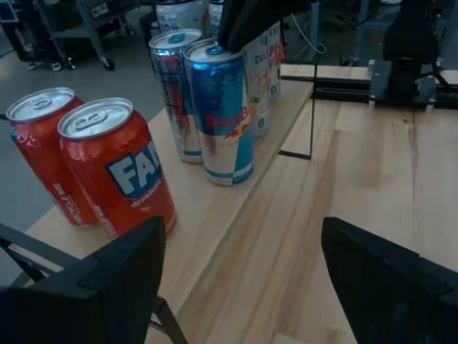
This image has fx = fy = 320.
If you swept your gaze across the photo from one side edge to the other, which edge, left or right, should you start from to reach the red can @ (35, 114) as late as possible?
Answer: right
As the camera sees it, on which side, left or right, is the blue can @ (215, 65) free to be touched without a sideways swipe also catching the red can @ (35, 114)?
Answer: right
